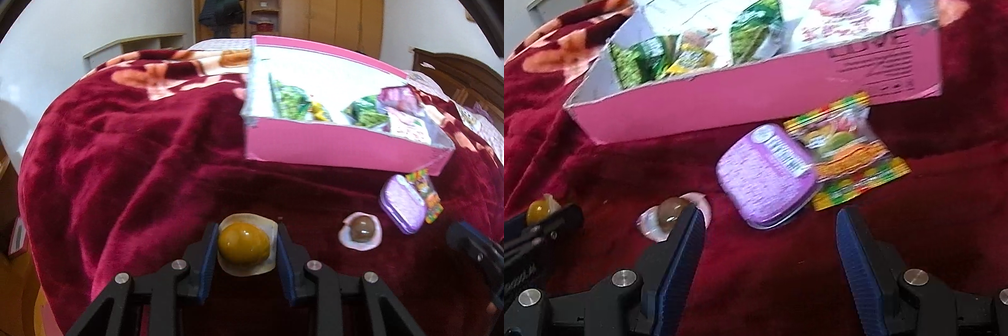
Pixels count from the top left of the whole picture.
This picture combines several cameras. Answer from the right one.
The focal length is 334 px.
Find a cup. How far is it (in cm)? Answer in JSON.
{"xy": [538, 208], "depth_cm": 18.5}
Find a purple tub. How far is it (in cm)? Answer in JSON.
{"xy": [767, 179], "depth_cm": 17.9}
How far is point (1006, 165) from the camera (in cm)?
13.2
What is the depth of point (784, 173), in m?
0.178
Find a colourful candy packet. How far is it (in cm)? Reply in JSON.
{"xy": [850, 152], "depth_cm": 17.0}
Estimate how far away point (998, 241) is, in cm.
10.9
